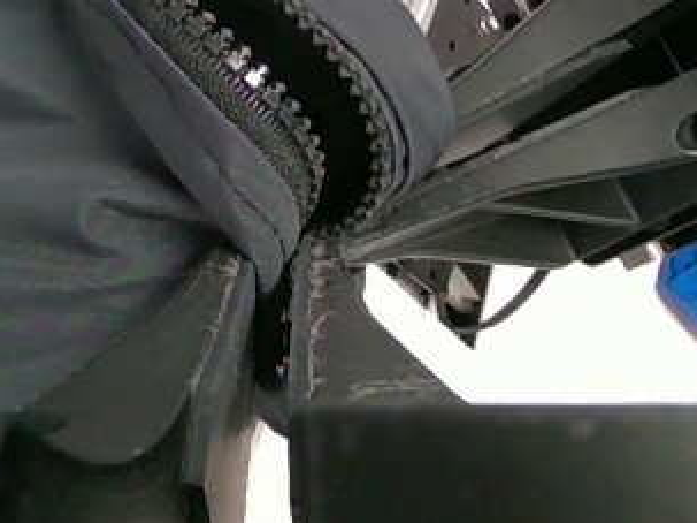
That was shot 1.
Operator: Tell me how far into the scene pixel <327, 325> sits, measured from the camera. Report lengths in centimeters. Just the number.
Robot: 10.3
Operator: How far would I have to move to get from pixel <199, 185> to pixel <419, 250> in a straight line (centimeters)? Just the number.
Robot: 6.6
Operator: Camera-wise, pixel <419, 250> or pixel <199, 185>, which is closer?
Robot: pixel <199, 185>
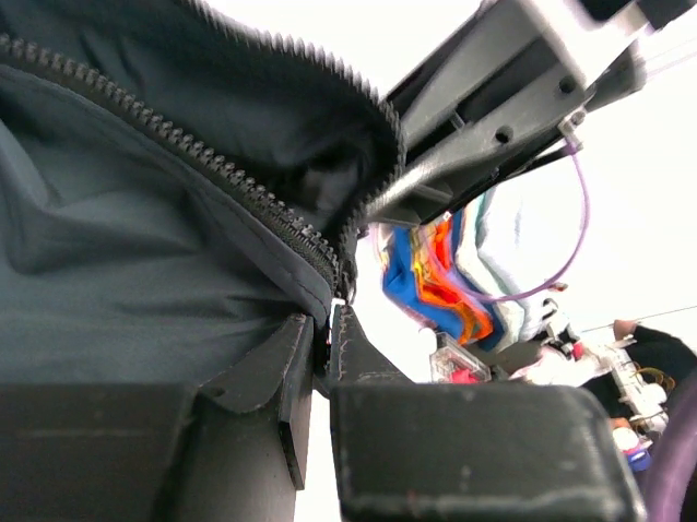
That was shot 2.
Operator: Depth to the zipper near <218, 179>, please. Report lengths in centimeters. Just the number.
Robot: 13.5
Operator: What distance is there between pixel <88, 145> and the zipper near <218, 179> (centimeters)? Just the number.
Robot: 5.1
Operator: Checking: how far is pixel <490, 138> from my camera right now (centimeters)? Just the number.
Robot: 18.6
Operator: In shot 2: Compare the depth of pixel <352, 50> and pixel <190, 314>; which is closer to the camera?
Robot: pixel <190, 314>
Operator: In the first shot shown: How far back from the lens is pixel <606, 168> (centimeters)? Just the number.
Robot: 17.6
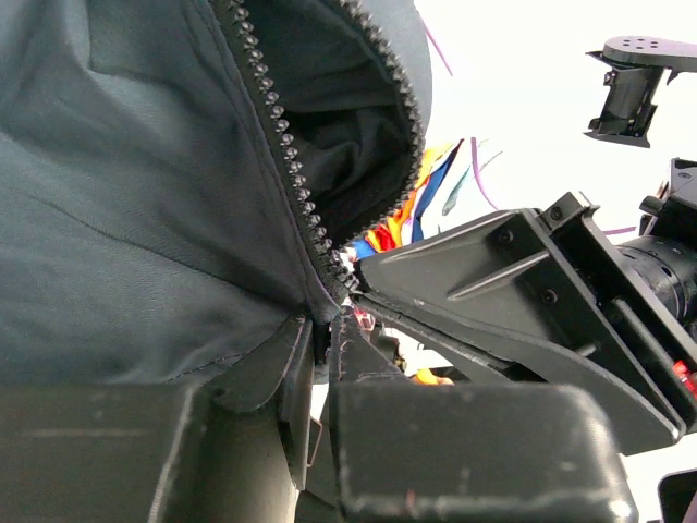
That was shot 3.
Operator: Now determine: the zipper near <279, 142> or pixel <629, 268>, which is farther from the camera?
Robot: pixel <629, 268>
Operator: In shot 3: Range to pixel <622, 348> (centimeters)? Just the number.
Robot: 14.8
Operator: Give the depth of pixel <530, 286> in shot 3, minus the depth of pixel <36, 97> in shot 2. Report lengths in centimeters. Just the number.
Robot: 3.3
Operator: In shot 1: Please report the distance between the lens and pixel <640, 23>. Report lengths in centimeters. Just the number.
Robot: 17.5
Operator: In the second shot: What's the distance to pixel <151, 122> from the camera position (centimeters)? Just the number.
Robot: 13.4
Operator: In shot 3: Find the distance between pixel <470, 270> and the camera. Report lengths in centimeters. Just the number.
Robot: 16.6
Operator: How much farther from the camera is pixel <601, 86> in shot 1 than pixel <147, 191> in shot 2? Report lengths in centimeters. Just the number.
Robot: 3.5
